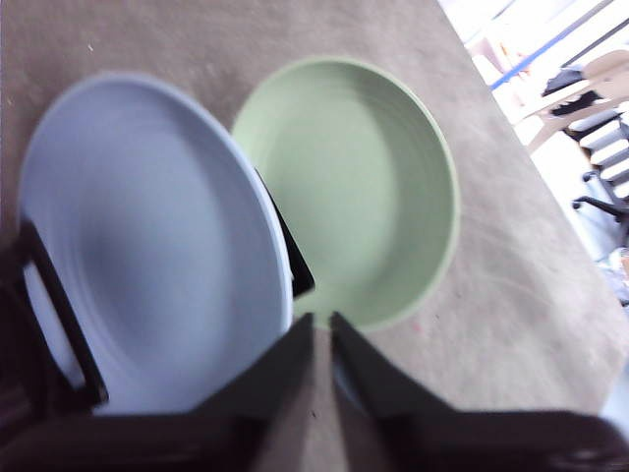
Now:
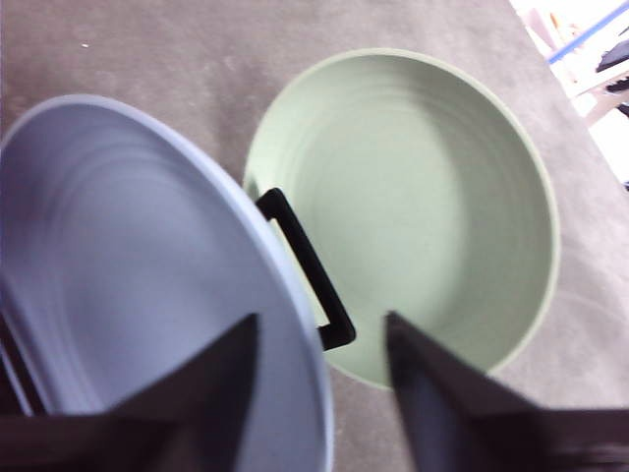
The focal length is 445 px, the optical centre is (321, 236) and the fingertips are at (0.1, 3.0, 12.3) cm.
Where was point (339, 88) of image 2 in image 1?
[303, 88]
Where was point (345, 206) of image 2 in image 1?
[307, 185]
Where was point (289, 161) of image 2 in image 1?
[261, 147]
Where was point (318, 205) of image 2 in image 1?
[285, 184]
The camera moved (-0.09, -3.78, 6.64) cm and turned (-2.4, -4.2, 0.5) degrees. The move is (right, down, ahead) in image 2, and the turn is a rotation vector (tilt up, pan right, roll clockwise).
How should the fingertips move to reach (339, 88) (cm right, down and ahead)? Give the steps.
Match in image 1: (303, 88)
Lens distortion: small
Without the rotation = (303, 88) rotated by (2.4, 4.2, -0.5) degrees = (334, 67)
Shift in y = 67 - 88 = -21 px
Pixels from centre = 67 - 236 = -169 px
Depth = (focal length × move down - pixels from centre × move ahead) / shift = (445 × (-3.78) - (-169) × 6.64) / (-21) = (-1682.1 - (-1122.16)) / (-21) = -559.94 / (-21) = 26.7 cm
Right of the camera = (x - centre x) × depth / focal length = (339 - 321) × 26.7 / 445 = 1.1 cm
Down from the camera = (y - centre y) × depth / focal length = (88 - 236) × 26.7 / 445 = -8.9 cm
From the fingertips = (right, down, depth) - fingertips = (1.1, -8.9, 26.7) - (0.1, 3.0, 12.3) = (1.0, -11.9, 14.4) cm
Would the fingertips close on that exact spot? no
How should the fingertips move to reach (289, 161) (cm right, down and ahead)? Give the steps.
Match in image 1: (261, 147)
Lens distortion: small
Without the rotation = (261, 147) rotated by (2.4, 4.2, -0.5) degrees = (293, 129)
Shift in y = 129 - 161 = -32 px
Pixels from centre = 129 - 236 = -107 px
Depth = (focal length × move down - pixels from centre × move ahead) / shift = (445 × (-3.78) - (-107) × 6.64) / (-32) = (-1682.1 - (-710.48)) / (-32) = -971.62 / (-32) = 30.4 cm
Right of the camera = (x - centre x) × depth / focal length = (289 - 321) × 30.4 / 445 = -2.2 cm
Down from the camera = (y - centre y) × depth / focal length = (161 - 236) × 30.4 / 445 = -5.1 cm
From the fingertips = (right, down, depth) - fingertips = (-2.2, -5.1, 30.4) - (0.1, 3.0, 12.3) = (-2.3, -8.1, 18.1) cm
Would the fingertips close on that exact spot? no
